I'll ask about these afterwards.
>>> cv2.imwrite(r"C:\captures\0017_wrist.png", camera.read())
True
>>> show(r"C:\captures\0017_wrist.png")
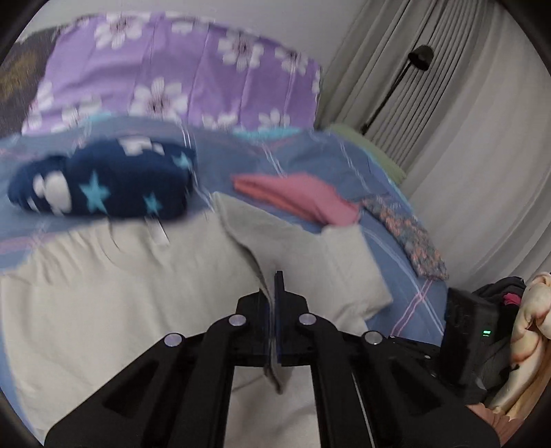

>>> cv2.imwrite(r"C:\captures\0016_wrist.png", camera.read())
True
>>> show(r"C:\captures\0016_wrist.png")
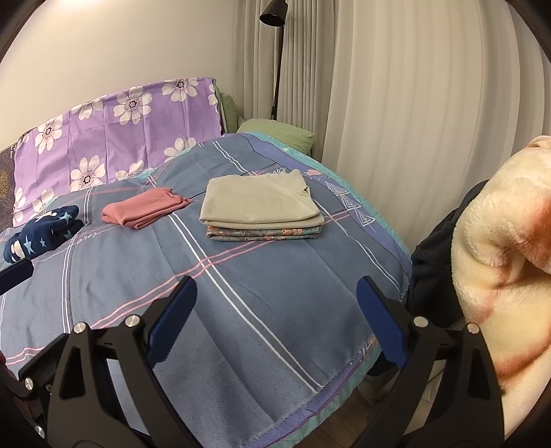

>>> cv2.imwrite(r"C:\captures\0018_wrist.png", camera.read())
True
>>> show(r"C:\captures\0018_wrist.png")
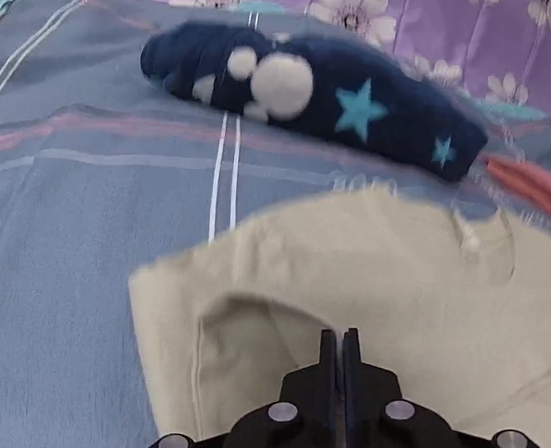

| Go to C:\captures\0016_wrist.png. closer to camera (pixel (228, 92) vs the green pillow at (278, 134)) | green pillow at (278, 134) |
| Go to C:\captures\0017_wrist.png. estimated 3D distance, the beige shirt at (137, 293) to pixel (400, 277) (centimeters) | 43.5 |
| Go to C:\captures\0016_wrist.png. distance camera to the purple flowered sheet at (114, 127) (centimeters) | 82.5 |
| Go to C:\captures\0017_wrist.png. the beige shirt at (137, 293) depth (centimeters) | 18.1 |
